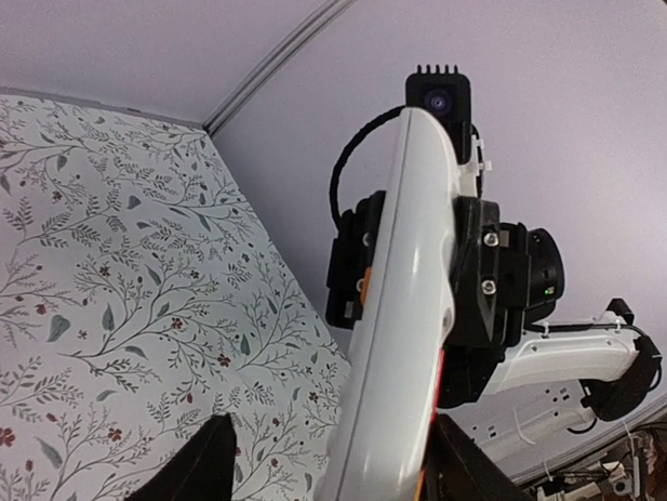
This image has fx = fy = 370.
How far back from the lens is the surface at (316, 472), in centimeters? About 43.1 cm.
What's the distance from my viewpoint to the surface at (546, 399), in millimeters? About 376 mm.
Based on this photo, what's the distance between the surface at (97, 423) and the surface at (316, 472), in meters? About 0.290 m.
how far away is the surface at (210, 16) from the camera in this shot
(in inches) About 20.3 in.
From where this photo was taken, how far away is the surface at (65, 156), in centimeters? About 38.9 cm.
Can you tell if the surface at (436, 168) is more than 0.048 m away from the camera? Yes.
